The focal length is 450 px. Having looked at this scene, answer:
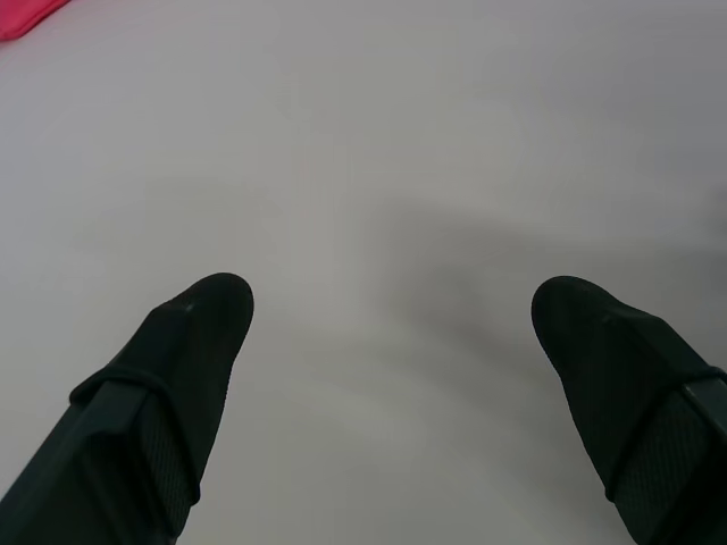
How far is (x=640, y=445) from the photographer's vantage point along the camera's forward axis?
2.65 inches

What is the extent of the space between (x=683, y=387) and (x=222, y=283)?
80 millimetres

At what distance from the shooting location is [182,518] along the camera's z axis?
68 millimetres

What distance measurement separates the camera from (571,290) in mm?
90

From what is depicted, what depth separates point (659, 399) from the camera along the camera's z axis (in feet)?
0.21

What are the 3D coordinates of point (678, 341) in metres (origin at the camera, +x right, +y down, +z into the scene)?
(0.048, 0.010, 0.068)

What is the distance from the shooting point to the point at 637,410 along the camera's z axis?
0.07 metres

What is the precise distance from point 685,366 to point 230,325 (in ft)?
0.26

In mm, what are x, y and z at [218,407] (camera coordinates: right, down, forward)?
(-26, 24, 81)

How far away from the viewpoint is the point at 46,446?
0.06 metres

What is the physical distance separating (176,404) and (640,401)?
0.07 meters

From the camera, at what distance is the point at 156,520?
64mm

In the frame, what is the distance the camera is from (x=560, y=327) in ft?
0.30

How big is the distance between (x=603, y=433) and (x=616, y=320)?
0.02 m

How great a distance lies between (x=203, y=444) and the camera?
2.88 inches

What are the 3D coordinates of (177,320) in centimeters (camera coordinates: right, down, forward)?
(-3.0, 0.8, 7.2)

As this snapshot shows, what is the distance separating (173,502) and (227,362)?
2.7 centimetres
